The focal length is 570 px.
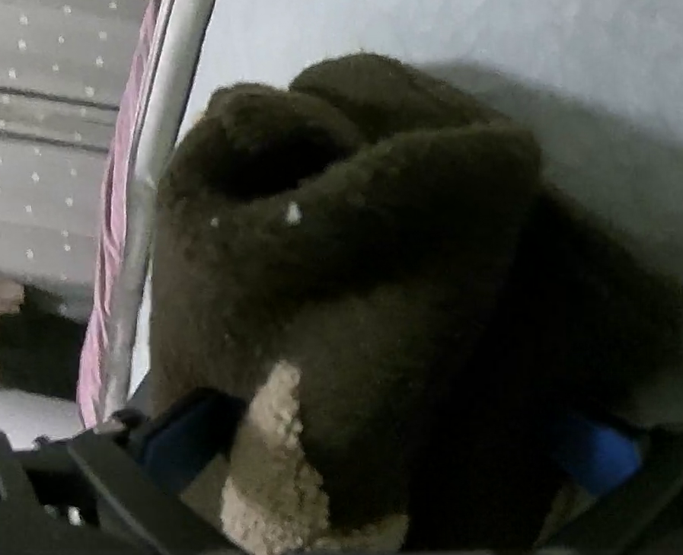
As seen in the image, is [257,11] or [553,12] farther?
[257,11]

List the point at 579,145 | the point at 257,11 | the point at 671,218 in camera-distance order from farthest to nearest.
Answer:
the point at 257,11 > the point at 579,145 > the point at 671,218

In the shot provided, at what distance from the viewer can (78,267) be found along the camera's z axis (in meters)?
2.463

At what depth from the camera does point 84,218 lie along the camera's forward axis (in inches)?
93.41

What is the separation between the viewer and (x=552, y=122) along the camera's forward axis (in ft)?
0.510

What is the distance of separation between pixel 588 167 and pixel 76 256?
8.684ft

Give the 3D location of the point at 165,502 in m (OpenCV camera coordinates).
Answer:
(-0.025, 0.031, 0.071)

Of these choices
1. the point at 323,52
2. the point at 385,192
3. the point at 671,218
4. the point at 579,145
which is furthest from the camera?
the point at 323,52

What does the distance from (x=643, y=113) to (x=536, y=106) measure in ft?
0.141

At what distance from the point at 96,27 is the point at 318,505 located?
2456 millimetres

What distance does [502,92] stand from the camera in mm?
178

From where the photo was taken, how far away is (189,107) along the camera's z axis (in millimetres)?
919

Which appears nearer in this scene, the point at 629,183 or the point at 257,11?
the point at 629,183

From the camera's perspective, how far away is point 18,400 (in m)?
2.458

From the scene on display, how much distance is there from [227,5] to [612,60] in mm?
751

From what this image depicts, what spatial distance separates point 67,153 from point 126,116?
4.641ft

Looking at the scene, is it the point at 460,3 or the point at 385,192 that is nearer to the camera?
the point at 385,192

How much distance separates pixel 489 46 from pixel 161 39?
2.956 ft

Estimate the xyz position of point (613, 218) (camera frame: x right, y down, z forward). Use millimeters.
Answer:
(65, -14, 123)

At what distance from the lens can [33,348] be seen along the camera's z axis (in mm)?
2381

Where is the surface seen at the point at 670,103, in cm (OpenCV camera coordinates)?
(8.0, -4.3, 11.6)

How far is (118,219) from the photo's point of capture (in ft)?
3.603

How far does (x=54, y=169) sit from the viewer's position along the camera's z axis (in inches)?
88.13
